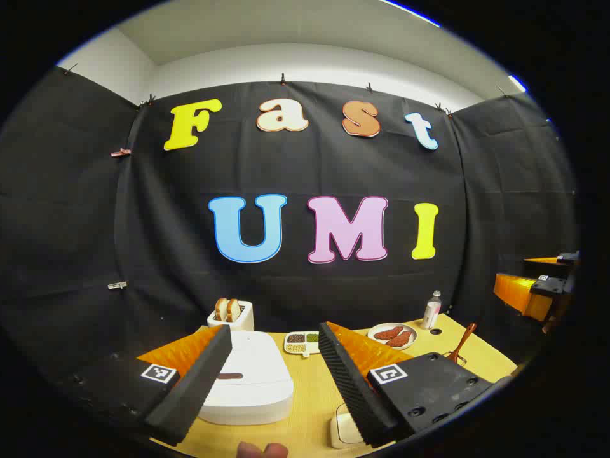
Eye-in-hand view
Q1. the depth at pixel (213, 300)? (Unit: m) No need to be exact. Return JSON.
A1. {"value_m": 0.75}

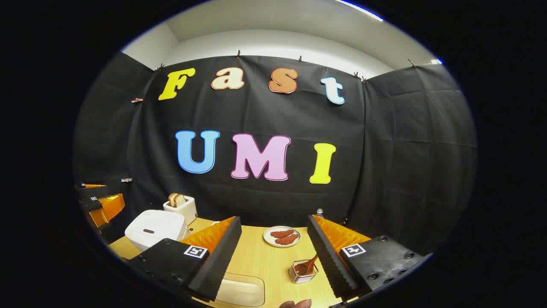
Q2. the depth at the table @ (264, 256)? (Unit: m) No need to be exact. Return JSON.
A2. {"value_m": 0.45}

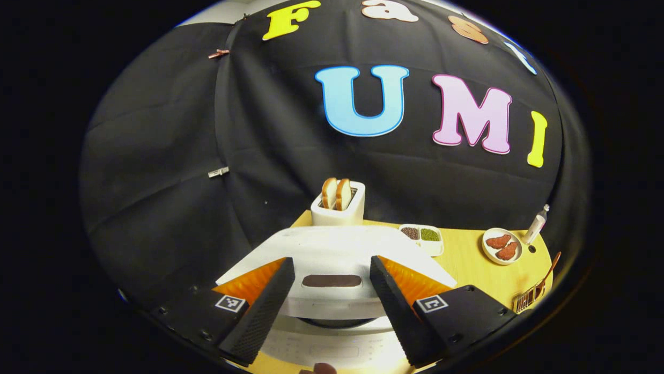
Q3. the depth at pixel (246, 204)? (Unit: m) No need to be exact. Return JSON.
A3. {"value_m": 0.77}

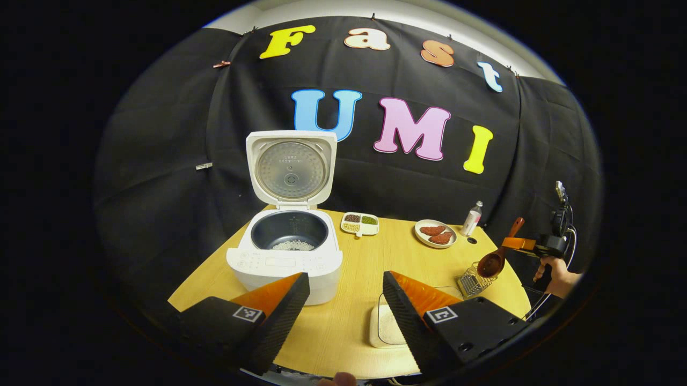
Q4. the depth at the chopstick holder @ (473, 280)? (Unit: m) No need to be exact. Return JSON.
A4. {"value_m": 0.32}

